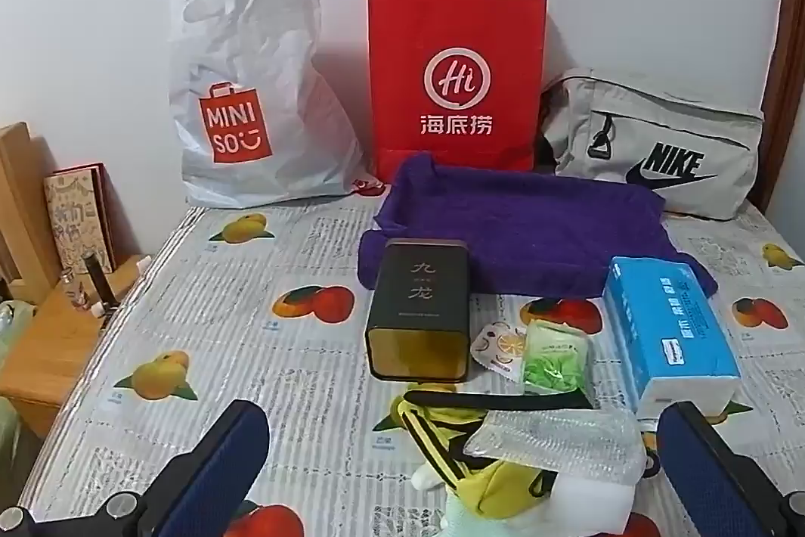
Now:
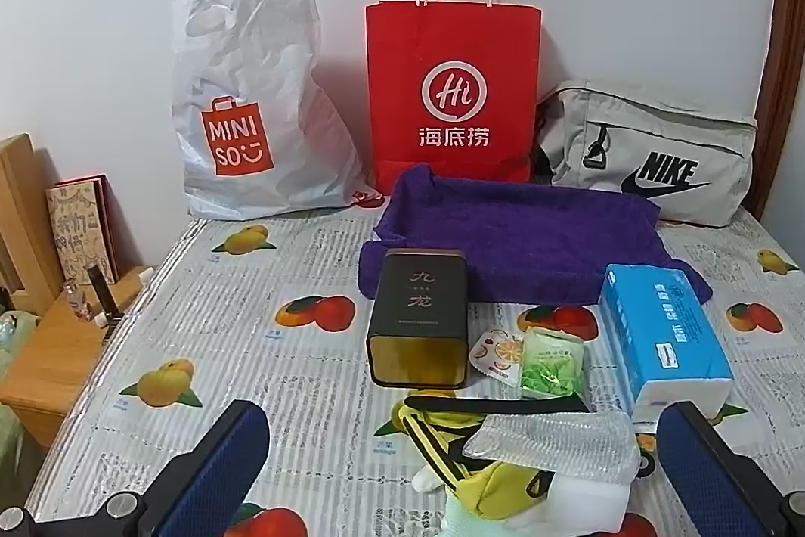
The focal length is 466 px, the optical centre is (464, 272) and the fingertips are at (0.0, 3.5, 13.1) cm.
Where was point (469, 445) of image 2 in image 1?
[471, 442]
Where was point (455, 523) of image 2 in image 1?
[455, 522]
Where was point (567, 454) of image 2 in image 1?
[570, 453]
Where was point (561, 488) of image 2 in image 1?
[564, 487]
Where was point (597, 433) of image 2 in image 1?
[602, 431]
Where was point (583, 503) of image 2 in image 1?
[586, 503]
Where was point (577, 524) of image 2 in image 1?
[580, 525]
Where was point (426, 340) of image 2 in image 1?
[427, 333]
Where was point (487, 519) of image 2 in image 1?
[489, 519]
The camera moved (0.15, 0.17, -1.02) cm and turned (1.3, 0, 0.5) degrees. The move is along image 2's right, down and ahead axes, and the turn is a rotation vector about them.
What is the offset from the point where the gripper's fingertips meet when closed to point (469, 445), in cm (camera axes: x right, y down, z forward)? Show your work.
Match in image 1: (471, 442)
Lens distortion: small
Without the rotation = (471, 442) rotated by (-1.3, 0, -0.5) degrees = (473, 454)
Disparity in y = 454 - 445 = 9 px, too small to triangulate
Estimated depth ≈ 27.7 cm
Right of the camera ≈ 0.4 cm
Down from the camera ≈ 10.8 cm
Offset = (right, down, depth) - fingertips = (0.4, 10.8, 27.7) - (0.0, 3.5, 13.1) = (0.4, 7.3, 14.6) cm
Would the fingertips close on that exact spot? no
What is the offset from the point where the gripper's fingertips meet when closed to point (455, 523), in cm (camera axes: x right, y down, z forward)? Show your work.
Match in image 1: (455, 522)
Lens distortion: large, but it has little effect on this depth
Without the rotation = (455, 522) rotated by (-1.3, 0, -0.5) degrees = (457, 536)
Disparity in y = 536 - 523 = 13 px
Pixels from centre = 536 - 272 = 264 px
Depth = (focal length * move down - pixels from centre * move ahead) / disparity = (466 * 0.17 - 264 * (-1.02)) / 13 = (79.22 - (-269.28)) / 13 = 348.5 / 13 = 26.8 cm
Right of the camera ≈ -0.6 cm
Down from the camera ≈ 16.1 cm
Offset = (right, down, depth) - fingertips = (-0.6, 16.1, 26.8) - (0.0, 3.5, 13.1) = (-0.6, 12.6, 13.7) cm
Would the fingertips close on that exact spot? no
